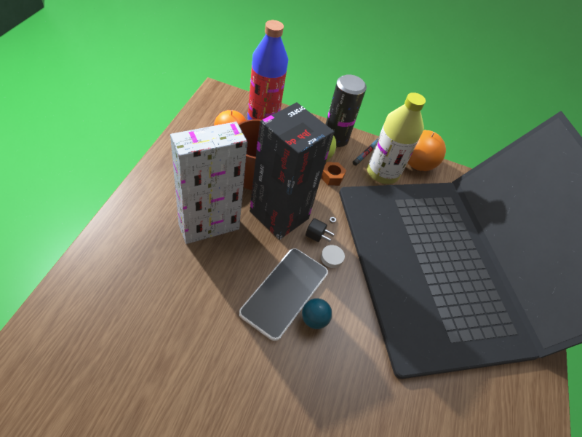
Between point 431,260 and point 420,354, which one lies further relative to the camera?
point 431,260

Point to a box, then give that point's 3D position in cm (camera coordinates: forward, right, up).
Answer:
[288, 168], at (59.8, -0.3, 6.7)

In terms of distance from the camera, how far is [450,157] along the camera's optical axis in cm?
193.3

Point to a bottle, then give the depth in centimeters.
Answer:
[397,140], 74.7 centimeters

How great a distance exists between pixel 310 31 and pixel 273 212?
1954 millimetres

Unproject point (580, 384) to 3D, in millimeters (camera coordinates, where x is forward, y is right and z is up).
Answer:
(1387, 897, -514)

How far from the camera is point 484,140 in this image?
2039 millimetres

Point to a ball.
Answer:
(316, 313)

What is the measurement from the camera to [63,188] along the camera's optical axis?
1545mm

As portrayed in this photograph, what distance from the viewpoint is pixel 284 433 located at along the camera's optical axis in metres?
0.550

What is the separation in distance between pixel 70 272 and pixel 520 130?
6.894 feet

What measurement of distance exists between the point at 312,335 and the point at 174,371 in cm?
19.2

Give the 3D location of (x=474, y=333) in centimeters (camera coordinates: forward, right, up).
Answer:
(65.6, 27.0, -16.8)

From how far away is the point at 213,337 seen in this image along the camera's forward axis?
60.9cm

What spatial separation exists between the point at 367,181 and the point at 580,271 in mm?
362

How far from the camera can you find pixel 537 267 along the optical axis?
688 millimetres

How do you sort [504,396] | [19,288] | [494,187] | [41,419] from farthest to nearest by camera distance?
[19,288], [494,187], [504,396], [41,419]

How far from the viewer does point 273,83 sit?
2.585 feet

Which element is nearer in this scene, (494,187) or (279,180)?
(279,180)

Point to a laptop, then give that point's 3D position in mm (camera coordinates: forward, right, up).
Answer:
(477, 257), at (741, 309, -65)

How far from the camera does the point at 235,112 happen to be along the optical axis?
80.5 centimetres
